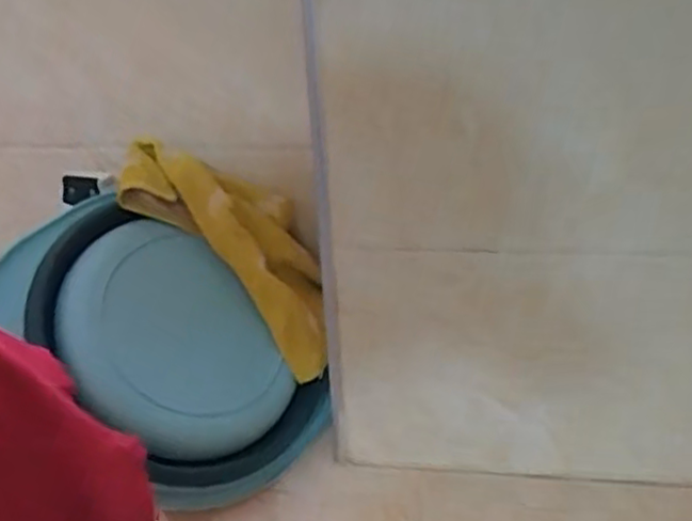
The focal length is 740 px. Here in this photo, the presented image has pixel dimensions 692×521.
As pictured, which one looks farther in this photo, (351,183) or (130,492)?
(351,183)

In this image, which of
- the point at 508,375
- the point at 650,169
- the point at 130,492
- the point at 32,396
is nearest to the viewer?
the point at 32,396

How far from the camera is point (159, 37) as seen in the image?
2.924 feet

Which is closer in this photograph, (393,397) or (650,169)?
(650,169)

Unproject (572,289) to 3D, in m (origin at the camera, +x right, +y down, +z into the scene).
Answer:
(0.216, 0.028, 0.713)

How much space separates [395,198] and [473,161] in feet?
0.268

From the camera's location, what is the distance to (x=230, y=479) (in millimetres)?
792

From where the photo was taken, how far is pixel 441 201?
0.677 meters

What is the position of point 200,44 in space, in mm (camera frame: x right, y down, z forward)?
(-186, -277, 952)

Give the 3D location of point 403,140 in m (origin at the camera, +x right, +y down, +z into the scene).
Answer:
(0.049, -0.103, 0.638)

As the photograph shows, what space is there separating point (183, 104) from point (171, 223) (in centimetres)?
23.2

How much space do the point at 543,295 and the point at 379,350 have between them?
0.599ft

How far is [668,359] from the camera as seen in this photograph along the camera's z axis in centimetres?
72.7

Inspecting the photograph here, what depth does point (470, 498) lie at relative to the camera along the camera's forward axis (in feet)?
2.718

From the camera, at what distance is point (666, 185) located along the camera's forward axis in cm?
65.6

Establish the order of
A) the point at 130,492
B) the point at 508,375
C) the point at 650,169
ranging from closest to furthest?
the point at 130,492 < the point at 650,169 < the point at 508,375

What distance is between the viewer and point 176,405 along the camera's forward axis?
781 mm

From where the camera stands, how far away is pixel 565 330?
2.407 ft

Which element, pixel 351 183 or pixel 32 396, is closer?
pixel 32 396

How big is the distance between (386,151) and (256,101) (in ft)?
1.081

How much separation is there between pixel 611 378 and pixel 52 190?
0.741m

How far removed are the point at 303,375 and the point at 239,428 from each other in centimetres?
10.4

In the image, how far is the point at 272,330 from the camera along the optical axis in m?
0.853
